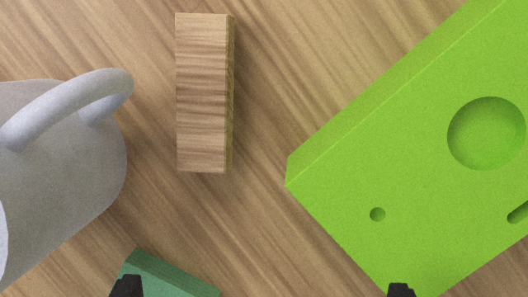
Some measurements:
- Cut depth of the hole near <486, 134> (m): 0.007
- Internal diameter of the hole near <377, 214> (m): 0.006
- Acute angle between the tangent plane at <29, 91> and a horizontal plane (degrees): 90
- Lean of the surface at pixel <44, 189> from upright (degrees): 0
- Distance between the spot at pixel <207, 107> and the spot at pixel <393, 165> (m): 0.083
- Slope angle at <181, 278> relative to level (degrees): 90
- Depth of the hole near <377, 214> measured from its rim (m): 0.004
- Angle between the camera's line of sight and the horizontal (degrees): 76
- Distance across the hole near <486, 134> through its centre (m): 0.027
